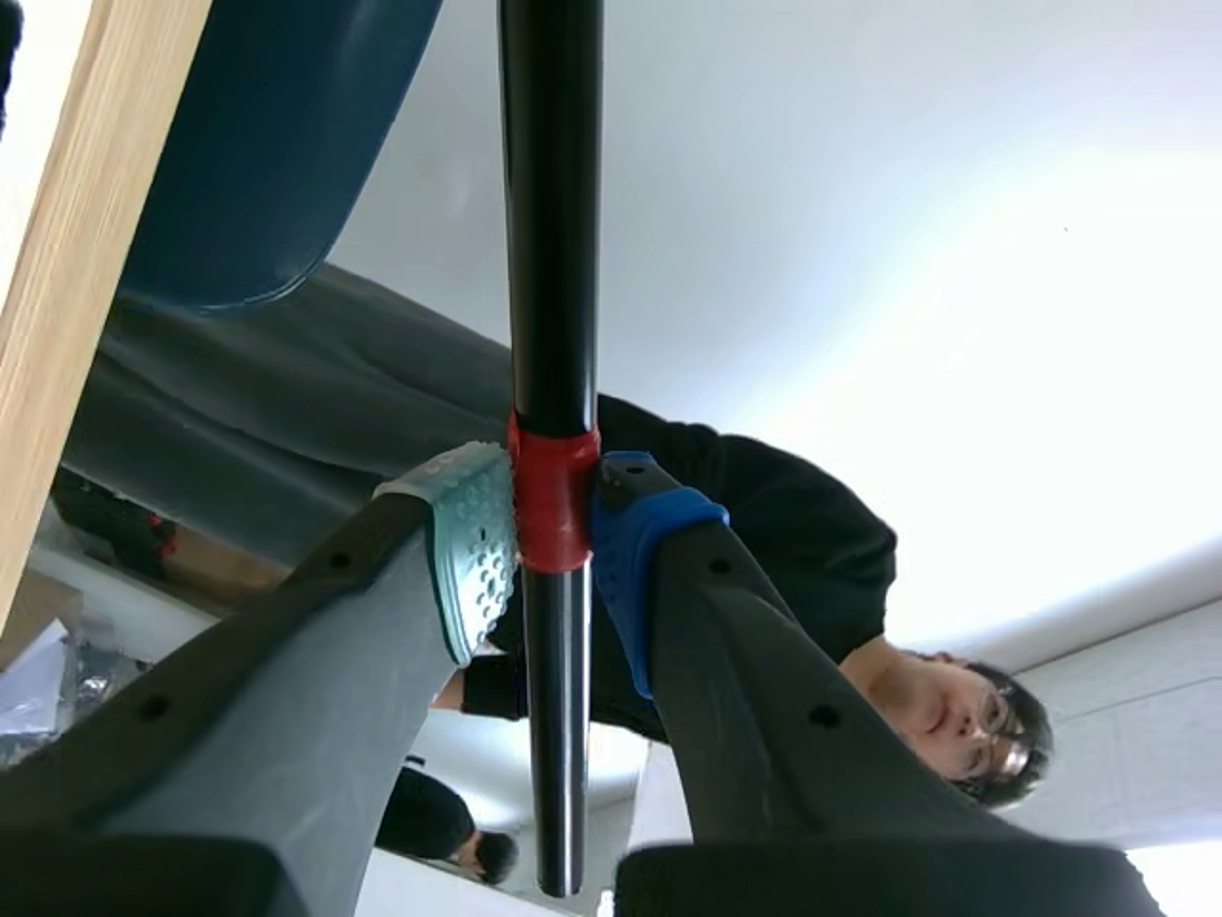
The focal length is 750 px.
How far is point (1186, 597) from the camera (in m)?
1.898
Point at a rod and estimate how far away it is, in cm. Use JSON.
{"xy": [548, 230], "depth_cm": 10.1}
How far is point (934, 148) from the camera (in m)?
1.217
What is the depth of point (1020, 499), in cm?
172.5
